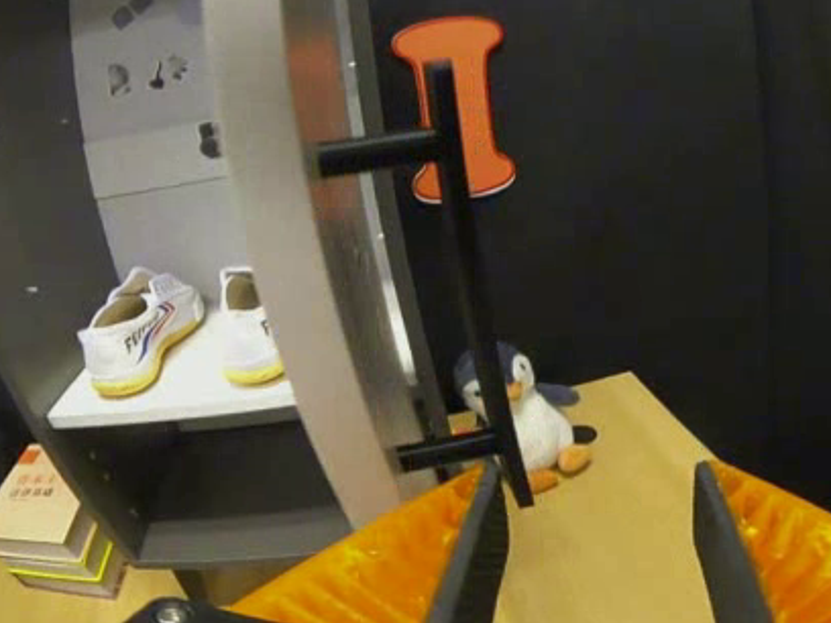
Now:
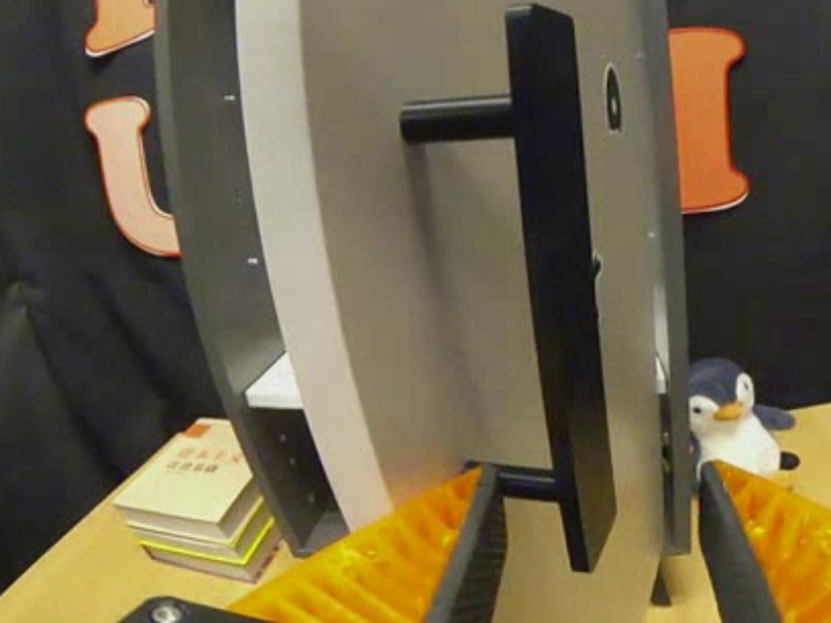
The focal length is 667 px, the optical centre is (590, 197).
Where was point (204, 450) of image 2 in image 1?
[38, 475]
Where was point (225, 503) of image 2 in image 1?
[66, 525]
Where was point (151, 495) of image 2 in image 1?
[5, 523]
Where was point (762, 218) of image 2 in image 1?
[530, 200]
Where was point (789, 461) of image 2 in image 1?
[584, 434]
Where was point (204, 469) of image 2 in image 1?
[42, 493]
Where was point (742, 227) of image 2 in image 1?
[511, 209]
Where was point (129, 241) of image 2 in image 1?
out of view
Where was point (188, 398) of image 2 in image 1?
[17, 425]
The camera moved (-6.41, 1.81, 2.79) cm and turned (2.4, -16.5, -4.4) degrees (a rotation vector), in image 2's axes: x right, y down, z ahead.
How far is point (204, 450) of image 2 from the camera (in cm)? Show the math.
In image 1: (38, 475)
Lens distortion: too large to triangulate
Depth ≈ 67.8 cm
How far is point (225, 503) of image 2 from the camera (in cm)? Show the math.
In image 1: (66, 525)
Lens distortion: too large to triangulate
Depth ≈ 56.9 cm
